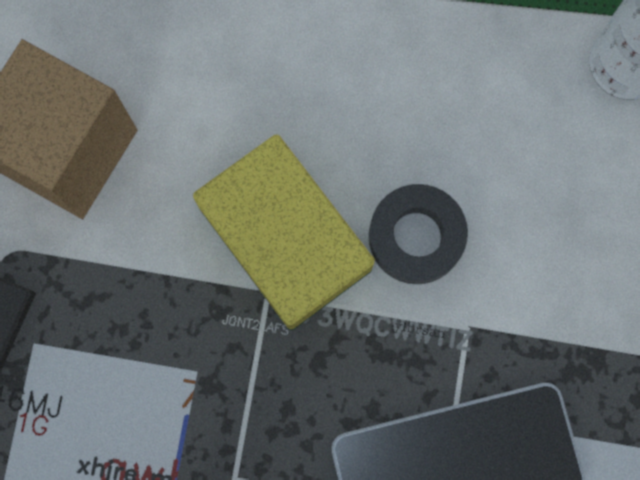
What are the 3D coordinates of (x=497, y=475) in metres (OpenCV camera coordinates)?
(0.111, 0.148, 0.691)

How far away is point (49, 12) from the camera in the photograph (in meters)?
0.754

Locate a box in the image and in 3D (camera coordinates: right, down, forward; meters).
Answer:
[59, 129], at (-0.153, -0.065, 0.647)

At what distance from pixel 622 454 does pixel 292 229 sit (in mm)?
254

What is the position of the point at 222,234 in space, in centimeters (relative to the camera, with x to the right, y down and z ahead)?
(-6.1, -0.3, 69.1)

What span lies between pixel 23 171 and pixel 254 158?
0.144 metres

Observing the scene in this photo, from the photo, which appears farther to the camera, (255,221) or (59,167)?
(255,221)

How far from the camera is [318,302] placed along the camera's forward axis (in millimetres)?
683

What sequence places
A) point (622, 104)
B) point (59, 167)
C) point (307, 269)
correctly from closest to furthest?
point (59, 167)
point (307, 269)
point (622, 104)

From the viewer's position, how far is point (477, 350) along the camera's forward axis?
713mm

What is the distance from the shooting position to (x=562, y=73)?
2.450 feet

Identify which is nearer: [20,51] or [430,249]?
[20,51]

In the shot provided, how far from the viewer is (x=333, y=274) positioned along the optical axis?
0.686 m

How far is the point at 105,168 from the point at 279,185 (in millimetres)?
116

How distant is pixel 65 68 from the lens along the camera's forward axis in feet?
2.143

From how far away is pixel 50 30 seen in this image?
0.751 meters

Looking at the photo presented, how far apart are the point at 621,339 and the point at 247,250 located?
0.818 feet

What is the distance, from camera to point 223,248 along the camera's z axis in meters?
0.725
